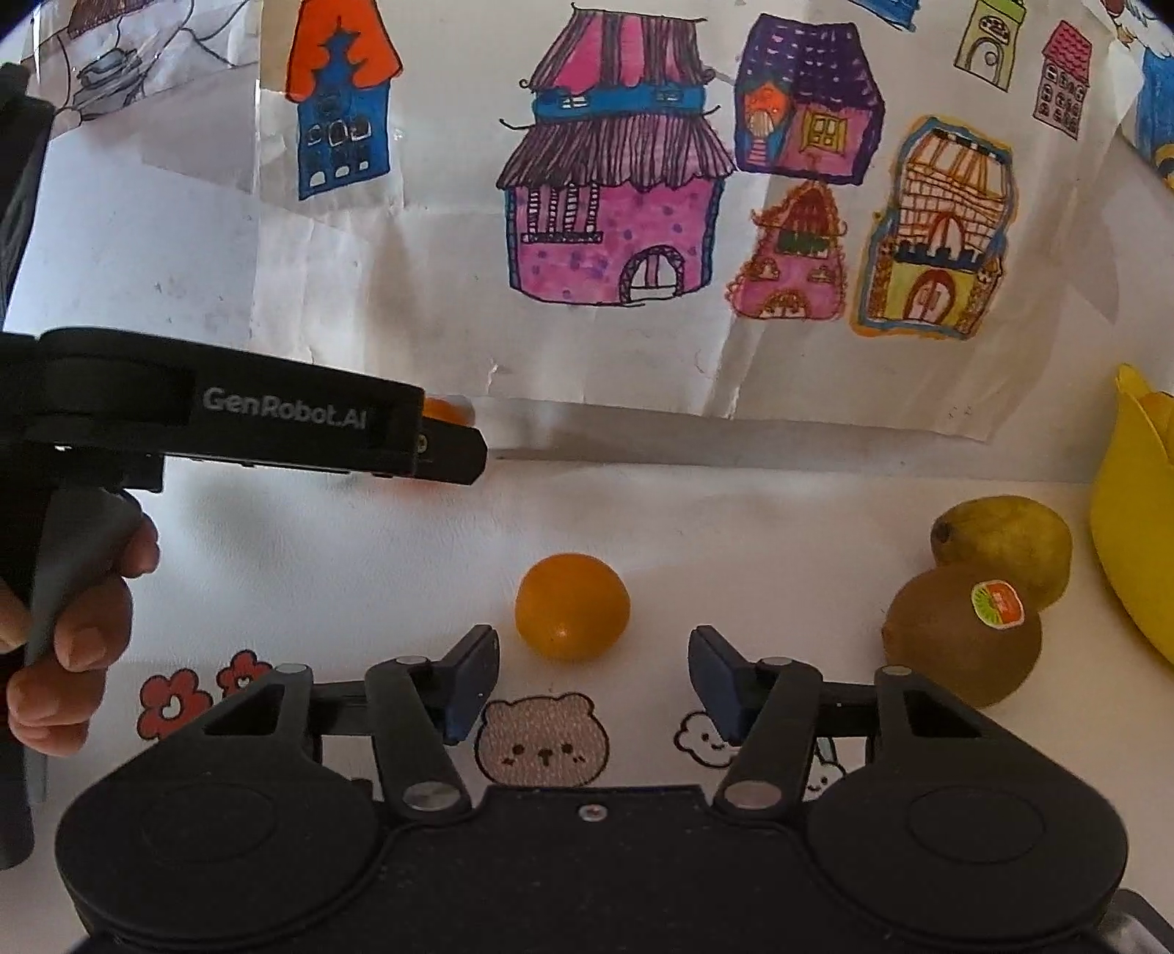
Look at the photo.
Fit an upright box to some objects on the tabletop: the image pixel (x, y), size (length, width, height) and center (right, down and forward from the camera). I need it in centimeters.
orange fruit: [569, 607]; [3.3, 2.3, 2.8]; [-0.5, 4.3, 16.3] cm

